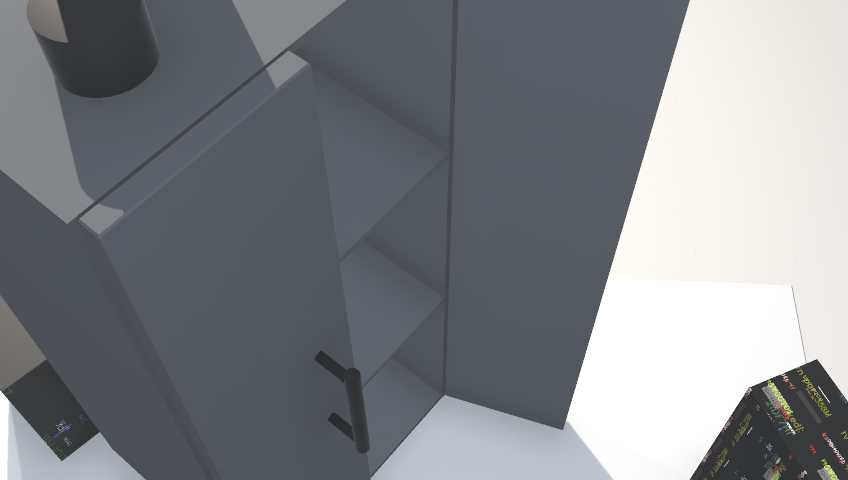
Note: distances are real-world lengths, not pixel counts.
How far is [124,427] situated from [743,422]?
49.5cm

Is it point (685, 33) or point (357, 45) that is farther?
point (685, 33)

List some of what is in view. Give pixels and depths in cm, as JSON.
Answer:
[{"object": "box", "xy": [39, 390], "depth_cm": 85.1}]

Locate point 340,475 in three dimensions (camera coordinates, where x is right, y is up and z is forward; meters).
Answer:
(-0.070, -0.196, 0.805)

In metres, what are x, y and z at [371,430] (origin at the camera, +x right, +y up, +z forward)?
(-0.052, -0.189, 0.959)

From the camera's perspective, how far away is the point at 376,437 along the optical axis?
0.955 m

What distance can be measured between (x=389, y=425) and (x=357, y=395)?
350mm

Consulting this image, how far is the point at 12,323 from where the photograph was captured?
2.793 ft

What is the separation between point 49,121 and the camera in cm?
41.7

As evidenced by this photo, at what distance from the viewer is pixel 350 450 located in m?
0.790

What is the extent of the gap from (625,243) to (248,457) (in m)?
1.333

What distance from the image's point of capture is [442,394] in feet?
3.209

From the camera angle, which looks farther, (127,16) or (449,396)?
(449,396)

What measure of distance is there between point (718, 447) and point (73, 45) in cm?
65.7

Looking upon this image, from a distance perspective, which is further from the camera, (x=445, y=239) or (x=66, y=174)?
(x=445, y=239)

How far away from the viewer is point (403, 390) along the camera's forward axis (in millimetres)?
983

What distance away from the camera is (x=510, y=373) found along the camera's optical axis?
0.897m

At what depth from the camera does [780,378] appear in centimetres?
76.2
